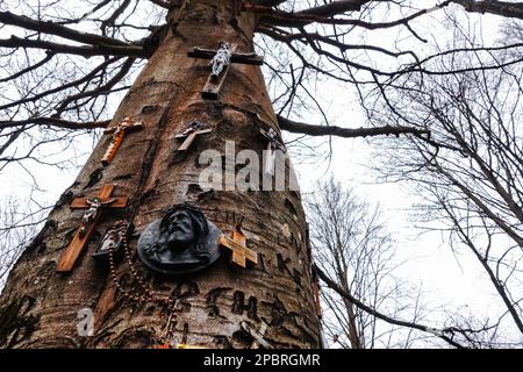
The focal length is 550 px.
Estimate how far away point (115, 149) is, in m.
1.70
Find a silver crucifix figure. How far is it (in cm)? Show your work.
Position in the image: (220, 59)
Endpoints: (213, 78), (227, 42)
Size in pixels = sqrt((227 - 213)^2 + (78 - 42)^2) = 39 px
Physical size ≈ 14.4 cm
Depth = focal length * physical size / size in pixels = 550 * 14.4 / 39 = 203.1 cm
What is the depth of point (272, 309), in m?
1.25
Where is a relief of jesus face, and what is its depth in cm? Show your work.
Position in the image: (179, 230)
Endpoints: (178, 249), (181, 210)
Size in pixels = sqrt((181 - 178)^2 + (249 - 210)^2) = 39 px
Physical size ≈ 8.9 cm
Depth = focal length * physical size / size in pixels = 550 * 8.9 / 39 = 125.5 cm
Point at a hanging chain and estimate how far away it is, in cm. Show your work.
Position in the image: (142, 284)
Endpoints: (109, 230), (171, 345)
Size in pixels = sqrt((171 - 109)^2 + (345 - 230)^2) = 131 px
Physical size ≈ 28.3 cm
Depth = focal length * physical size / size in pixels = 550 * 28.3 / 131 = 118.8 cm
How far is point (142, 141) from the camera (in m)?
1.70
